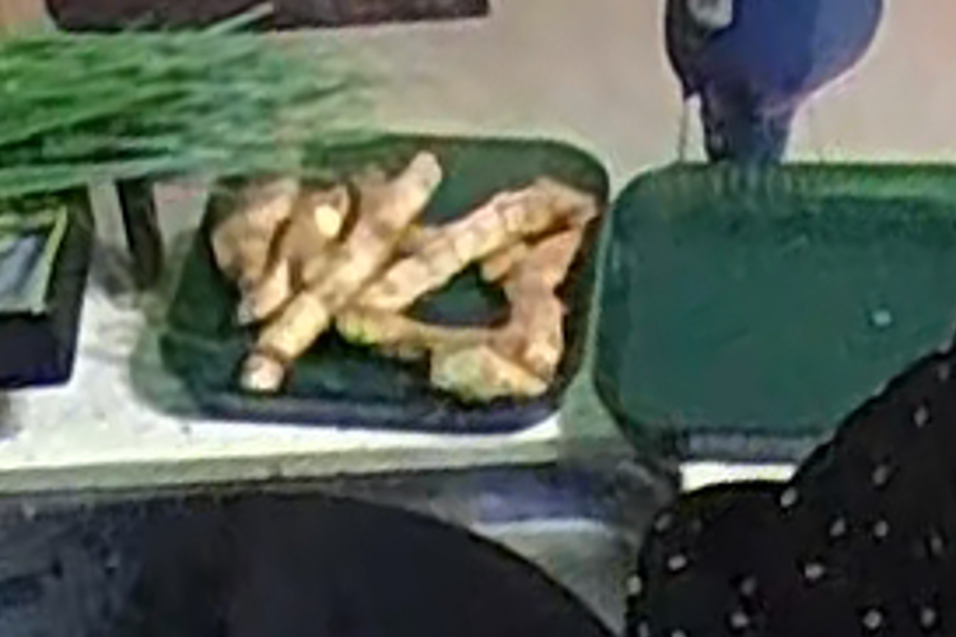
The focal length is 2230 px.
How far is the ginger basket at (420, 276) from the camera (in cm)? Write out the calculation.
Edge pixels: (169, 288), (593, 285)
Actual size: about 15.5 cm
Size in the image = sqrt((593 - 169)^2 + (288 - 285)^2) = 424 px
Distance from the camera = focal length * actual size / size in the image = 2230 * 15.5 / 424 = 81.5 cm
